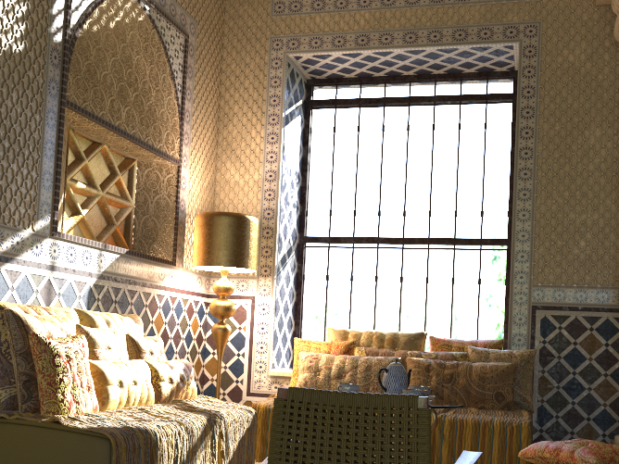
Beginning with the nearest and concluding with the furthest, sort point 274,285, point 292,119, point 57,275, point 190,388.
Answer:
1. point 57,275
2. point 190,388
3. point 274,285
4. point 292,119

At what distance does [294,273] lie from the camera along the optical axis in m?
10.9

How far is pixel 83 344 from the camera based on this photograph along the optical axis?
20.3 feet

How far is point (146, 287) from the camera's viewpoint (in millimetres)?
8631

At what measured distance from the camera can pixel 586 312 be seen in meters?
9.05

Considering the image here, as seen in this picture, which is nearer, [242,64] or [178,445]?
[178,445]

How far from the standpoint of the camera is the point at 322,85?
11.3m

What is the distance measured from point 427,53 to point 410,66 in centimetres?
51

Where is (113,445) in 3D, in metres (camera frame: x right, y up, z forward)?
(-1.30, -1.40, 5.31)

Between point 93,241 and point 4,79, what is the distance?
1.75 m

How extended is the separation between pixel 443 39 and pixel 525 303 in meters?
3.26

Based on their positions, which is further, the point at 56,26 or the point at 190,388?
the point at 190,388

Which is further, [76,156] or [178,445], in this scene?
[76,156]

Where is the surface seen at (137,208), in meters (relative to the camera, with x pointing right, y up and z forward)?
(-1.87, 0.25, 8.95)

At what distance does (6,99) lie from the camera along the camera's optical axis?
6.41 m

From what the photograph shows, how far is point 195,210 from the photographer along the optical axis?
389 inches

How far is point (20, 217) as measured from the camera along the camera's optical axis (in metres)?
6.55

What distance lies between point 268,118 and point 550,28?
3478mm

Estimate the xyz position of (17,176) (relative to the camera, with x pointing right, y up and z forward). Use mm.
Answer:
(-2299, 433, 6506)

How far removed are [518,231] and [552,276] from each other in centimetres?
64

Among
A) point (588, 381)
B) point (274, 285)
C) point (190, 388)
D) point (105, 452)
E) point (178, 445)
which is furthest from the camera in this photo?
point (274, 285)

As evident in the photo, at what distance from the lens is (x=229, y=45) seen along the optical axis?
10.7 meters

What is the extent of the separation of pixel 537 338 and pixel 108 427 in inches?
210
